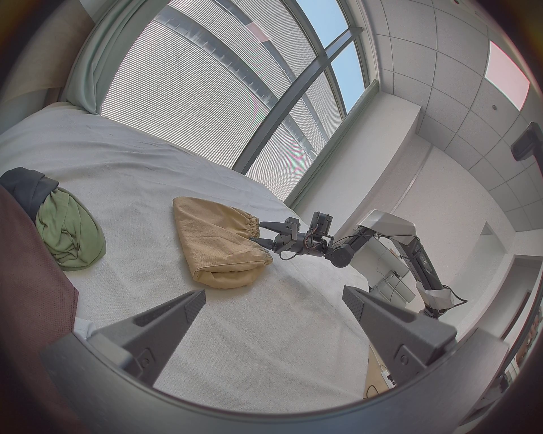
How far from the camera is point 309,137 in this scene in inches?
68.32

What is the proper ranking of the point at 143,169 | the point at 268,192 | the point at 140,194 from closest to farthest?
the point at 140,194, the point at 143,169, the point at 268,192

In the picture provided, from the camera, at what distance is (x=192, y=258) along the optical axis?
0.22m

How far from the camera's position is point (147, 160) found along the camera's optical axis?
1.399 ft

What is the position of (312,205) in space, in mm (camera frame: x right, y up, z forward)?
(619, 182, 2139)

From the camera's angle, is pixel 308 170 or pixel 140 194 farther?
pixel 308 170

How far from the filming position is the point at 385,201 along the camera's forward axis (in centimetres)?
215.9

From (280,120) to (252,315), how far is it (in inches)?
61.53

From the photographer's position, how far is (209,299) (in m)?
0.22

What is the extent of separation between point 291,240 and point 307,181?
190.8 centimetres

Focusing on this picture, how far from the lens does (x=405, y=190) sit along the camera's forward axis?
78.25 inches

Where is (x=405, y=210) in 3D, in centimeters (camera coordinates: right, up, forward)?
(233.1, 11.2, 198.0)

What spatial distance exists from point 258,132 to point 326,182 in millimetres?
1226

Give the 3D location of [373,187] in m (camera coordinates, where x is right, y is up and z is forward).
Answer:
(1.435, 0.427, 1.792)

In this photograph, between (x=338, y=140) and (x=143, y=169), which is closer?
(x=143, y=169)

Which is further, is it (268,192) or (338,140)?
(338,140)

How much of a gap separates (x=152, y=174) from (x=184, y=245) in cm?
33.0

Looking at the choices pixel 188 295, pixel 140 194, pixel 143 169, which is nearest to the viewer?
pixel 188 295

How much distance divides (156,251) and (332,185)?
7.132ft

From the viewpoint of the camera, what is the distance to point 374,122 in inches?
67.94

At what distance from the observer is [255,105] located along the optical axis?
46.01 inches

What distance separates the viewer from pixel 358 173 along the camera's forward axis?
184.7 centimetres

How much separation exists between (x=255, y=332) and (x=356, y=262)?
262.9 cm
